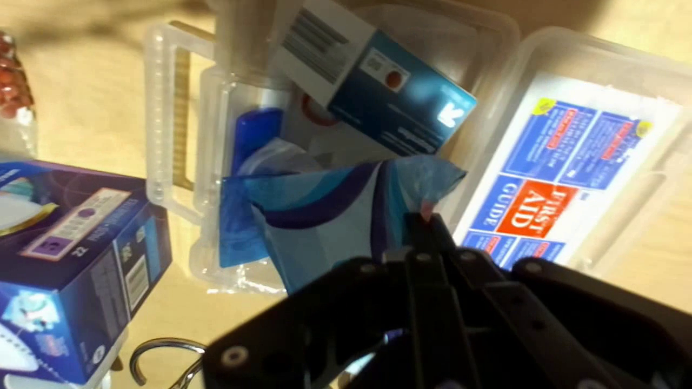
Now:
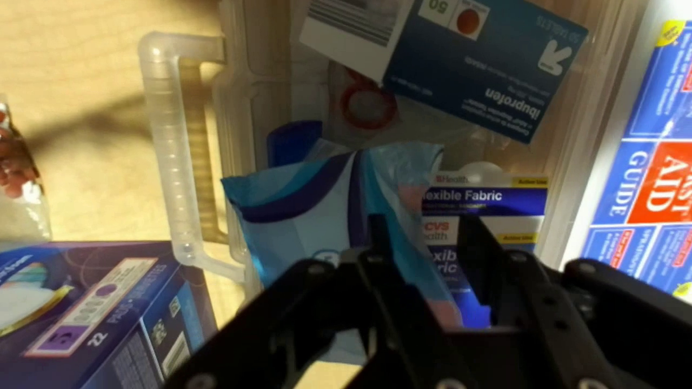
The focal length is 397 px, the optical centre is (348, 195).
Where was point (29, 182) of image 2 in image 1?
[24, 108]
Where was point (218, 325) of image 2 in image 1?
[174, 255]
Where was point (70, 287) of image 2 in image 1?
[55, 205]
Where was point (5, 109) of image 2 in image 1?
[11, 41]
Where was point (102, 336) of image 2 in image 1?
[84, 249]
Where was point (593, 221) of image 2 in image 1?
[471, 226]
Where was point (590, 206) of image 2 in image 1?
[470, 215]
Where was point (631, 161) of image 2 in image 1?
[504, 189]
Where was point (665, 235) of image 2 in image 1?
[522, 245]
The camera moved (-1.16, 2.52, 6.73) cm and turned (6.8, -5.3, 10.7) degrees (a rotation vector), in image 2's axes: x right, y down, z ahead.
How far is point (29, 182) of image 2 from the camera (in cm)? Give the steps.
Same point in image 1: (24, 108)
Lens distortion: small
Corrected for the turn = (24, 108) rotated by (-6.8, 5.3, -10.7) degrees = (78, 214)
Parallax in x = 78 − 29 = 49 px
Pixels from centre = 78 − 348 = -270 px
Depth = (focal length × move right − pixels from centre × move ahead) / parallax = (397 × (-1.16) − (-270) × 6.73) / 49 = (-460.52 − (-1817.1)) / 49 = 1356.58 / 49 = 27.7 cm
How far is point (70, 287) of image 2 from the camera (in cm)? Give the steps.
Same point in image 1: (55, 205)
Lens distortion: small
Corrected for the turn = (55, 205) rotated by (-6.8, 5.3, -10.7) degrees = (114, 299)
Parallax in x = 114 − 70 = 44 px
Pixels from centre = 114 − 348 = -234 px
Depth = (focal length × move right − pixels from centre × move ahead) / parallax = (397 × (-1.16) − (-234) × 6.73) / 44 = (-460.52 − (-1574.82)) / 44 = 1114.3 / 44 = 25.3 cm
